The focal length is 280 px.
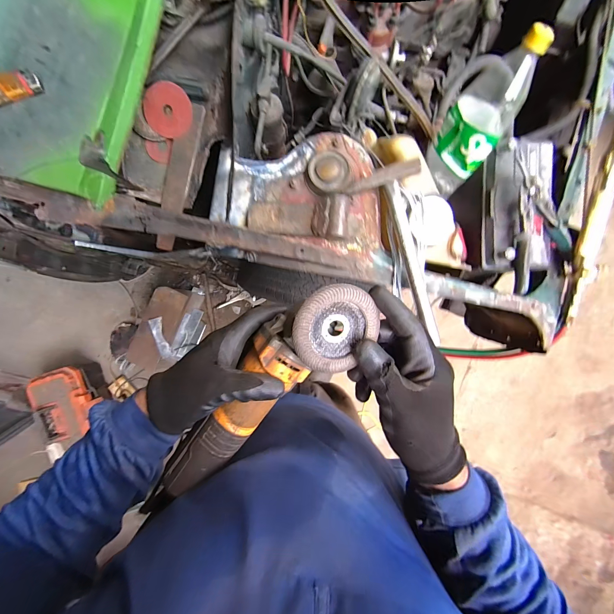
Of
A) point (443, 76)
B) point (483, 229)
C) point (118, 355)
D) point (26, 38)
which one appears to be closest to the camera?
point (26, 38)

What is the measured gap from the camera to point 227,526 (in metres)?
0.228

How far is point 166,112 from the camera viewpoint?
0.481m

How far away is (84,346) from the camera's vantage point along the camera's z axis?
1326mm

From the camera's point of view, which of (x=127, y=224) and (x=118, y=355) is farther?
(x=118, y=355)

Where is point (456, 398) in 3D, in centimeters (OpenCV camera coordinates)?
(79.5, 48.5, 150.2)

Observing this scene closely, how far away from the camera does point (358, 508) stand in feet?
0.909

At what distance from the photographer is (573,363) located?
1.463m

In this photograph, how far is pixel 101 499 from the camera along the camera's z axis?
0.272 metres

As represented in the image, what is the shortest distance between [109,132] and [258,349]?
1.180 ft

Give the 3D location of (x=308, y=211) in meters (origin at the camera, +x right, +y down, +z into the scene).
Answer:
(0.002, -0.149, 0.439)

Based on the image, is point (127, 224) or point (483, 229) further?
point (483, 229)

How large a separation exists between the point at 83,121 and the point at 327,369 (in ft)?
1.410

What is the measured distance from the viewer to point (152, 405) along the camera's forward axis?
278 millimetres

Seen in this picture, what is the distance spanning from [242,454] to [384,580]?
16.9 cm

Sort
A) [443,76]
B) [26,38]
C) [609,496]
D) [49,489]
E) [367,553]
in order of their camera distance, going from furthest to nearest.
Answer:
1. [609,496]
2. [443,76]
3. [26,38]
4. [49,489]
5. [367,553]

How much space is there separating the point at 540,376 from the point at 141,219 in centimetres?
191.4

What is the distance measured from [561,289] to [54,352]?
1855 millimetres

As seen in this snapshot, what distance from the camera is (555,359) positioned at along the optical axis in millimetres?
1481

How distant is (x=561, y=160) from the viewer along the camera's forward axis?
605mm

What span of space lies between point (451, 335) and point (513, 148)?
45.84 inches

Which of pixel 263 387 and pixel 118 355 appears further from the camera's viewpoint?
pixel 118 355

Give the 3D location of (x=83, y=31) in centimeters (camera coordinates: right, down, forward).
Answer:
(-27.2, -33.6, 34.4)
